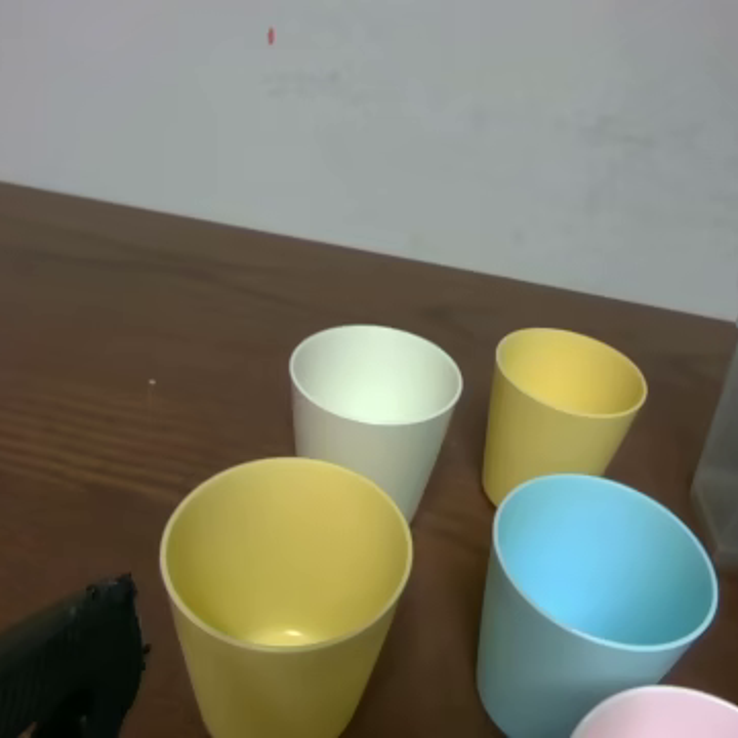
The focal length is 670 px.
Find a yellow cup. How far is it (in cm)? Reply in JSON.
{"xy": [566, 386], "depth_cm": 36.6}
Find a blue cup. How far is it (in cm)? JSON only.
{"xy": [601, 585], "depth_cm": 27.0}
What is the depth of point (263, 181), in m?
0.603
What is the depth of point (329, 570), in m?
0.254
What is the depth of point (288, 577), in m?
0.259
